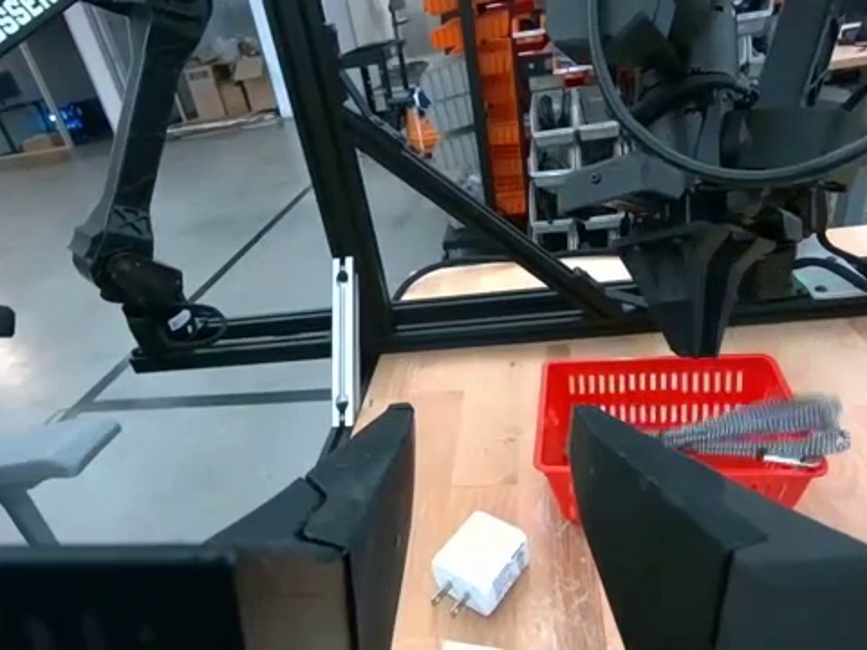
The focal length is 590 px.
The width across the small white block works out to 0.042 meters.
